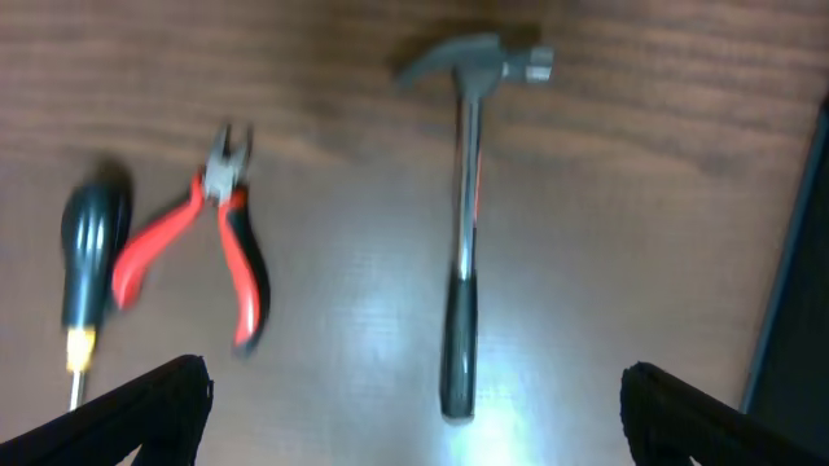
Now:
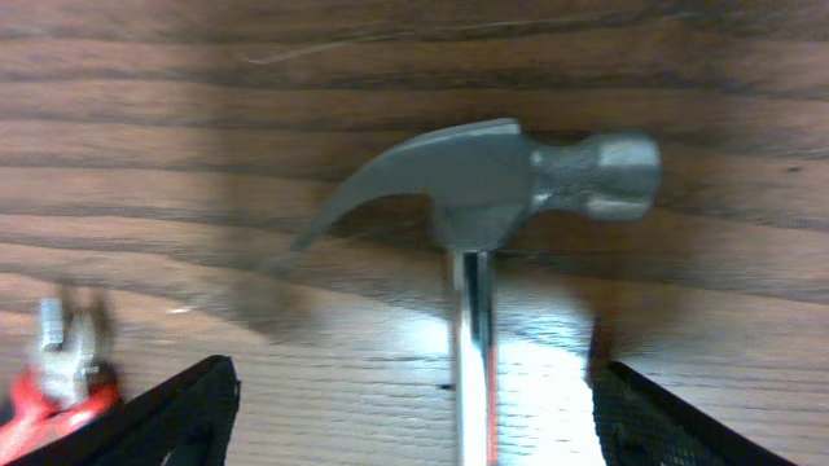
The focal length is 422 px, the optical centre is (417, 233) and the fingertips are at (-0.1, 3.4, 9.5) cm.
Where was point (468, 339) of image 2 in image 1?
[472, 145]
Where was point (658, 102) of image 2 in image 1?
[554, 20]
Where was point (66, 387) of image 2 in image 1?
[224, 187]
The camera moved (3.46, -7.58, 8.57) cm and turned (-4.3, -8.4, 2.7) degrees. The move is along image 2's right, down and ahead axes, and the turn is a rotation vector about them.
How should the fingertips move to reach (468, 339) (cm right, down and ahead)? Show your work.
Match in image 1: (472, 145)
Lens distortion: small
With the camera's turn undone = (472, 145) rotated by (4.3, 8.4, -2.7) degrees = (533, 104)
Shift in y = 104 - 339 = -235 px
Pixels from centre = 104 - 233 = -129 px
Depth = (focal length * move down - pixels from centre * move ahead) / shift = (422 * (-7.58) - (-129) * 8.57) / (-235) = (-3198.76 - (-1105.53)) / (-235) = -2093.23 / (-235) = 8.9 cm
Right of the camera = (x - centre x) * depth / focal length = (468 - 417) * 8.9 / 422 = 1.1 cm
Down from the camera = (y - centre y) * depth / focal length = (339 - 233) * 8.9 / 422 = 2.2 cm
From the fingertips = (right, down, depth) - fingertips = (1.1, 2.2, 8.9) - (-0.1, 3.4, 9.5) = (1.2, -1.2, -0.6) cm
Would the fingertips close on that exact spot? maybe
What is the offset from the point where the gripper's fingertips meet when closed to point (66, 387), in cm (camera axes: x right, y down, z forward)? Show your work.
Match in image 1: (224, 187)
Lens distortion: small
With the camera's turn undone = (224, 187) rotated by (4.3, 8.4, -2.7) degrees = (291, 165)
Shift in x = 291 - 66 = 225 px
Pixels from centre = 291 - 417 = -126 px
Depth = (focal length * move right - pixels from centre * move ahead) / shift = (422 * 3.46 - (-126) * 8.57) / 225 = (1460.12 - (-1079.82)) / 225 = 2539.94 / 225 = 11.3 cm
Right of the camera = (x - centre x) * depth / focal length = (66 - 417) * 11.3 / 422 = -9.4 cm
Down from the camera = (y - centre y) * depth / focal length = (387 - 233) * 11.3 / 422 = 4.1 cm
From the fingertips = (right, down, depth) - fingertips = (-9.4, 4.1, 11.3) - (-0.1, 3.4, 9.5) = (-9.3, 0.7, 1.8) cm
Would the fingertips close on that exact spot? no
